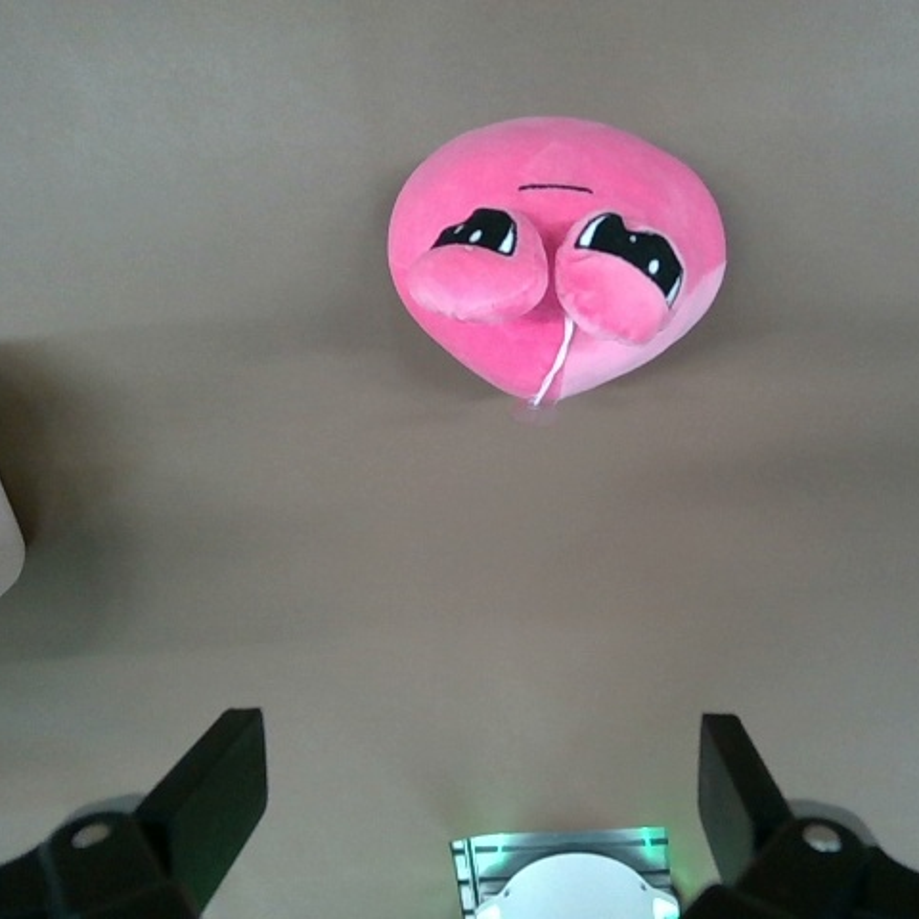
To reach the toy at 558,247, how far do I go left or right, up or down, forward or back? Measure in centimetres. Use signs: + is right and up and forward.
[+2.1, +13.5, +18.3]
